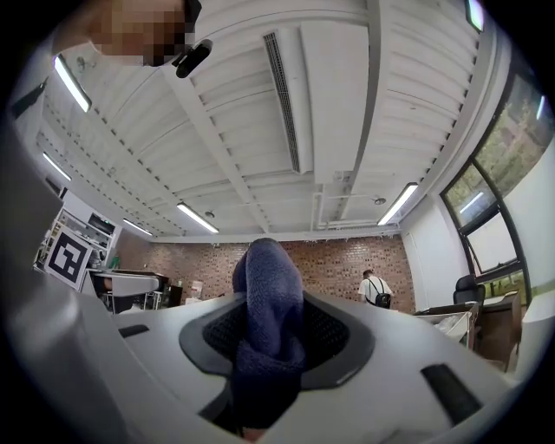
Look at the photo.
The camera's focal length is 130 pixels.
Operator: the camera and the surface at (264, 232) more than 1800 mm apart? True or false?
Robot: True.
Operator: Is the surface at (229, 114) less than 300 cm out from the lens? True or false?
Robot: True.
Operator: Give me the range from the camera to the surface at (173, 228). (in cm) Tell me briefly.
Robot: The estimated depth of the surface at (173, 228) from the camera is 377.3 cm.
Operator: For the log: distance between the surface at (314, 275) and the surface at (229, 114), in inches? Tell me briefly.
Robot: The surface at (229, 114) lies at a distance from the surface at (314, 275) of about 123.2 in.
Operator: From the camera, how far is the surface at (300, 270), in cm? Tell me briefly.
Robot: The range from the camera to the surface at (300, 270) is 285.4 cm.
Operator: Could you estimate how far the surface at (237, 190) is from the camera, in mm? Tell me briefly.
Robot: Along the camera's viewing axis, the surface at (237, 190) is 1993 mm out.
